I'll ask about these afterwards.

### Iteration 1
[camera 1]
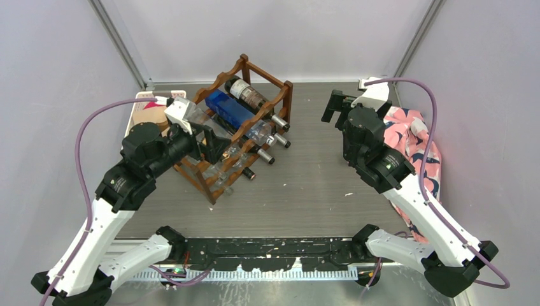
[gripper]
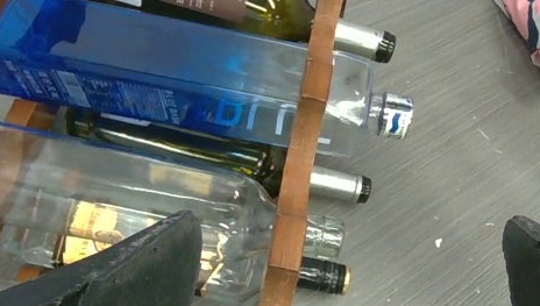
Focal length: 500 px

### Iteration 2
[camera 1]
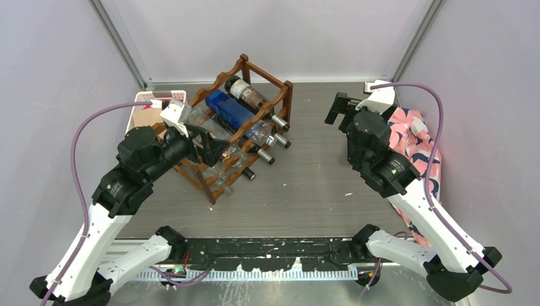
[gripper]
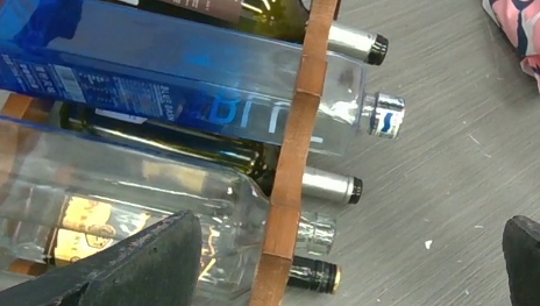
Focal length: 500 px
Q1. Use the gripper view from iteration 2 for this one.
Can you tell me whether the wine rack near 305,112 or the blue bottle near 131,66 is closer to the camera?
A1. The wine rack

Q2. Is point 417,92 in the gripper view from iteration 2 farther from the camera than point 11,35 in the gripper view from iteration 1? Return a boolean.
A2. True

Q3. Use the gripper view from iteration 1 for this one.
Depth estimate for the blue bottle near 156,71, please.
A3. 356 mm

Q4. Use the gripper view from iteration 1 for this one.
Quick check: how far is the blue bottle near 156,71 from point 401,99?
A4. 174 mm

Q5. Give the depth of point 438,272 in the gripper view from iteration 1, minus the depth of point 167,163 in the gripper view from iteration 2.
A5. 122 mm

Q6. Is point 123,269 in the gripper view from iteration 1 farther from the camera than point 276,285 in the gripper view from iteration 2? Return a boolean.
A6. False

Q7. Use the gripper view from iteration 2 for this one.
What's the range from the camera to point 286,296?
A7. 484 mm

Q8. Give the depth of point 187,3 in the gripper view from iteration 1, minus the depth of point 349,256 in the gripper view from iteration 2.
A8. -92 mm

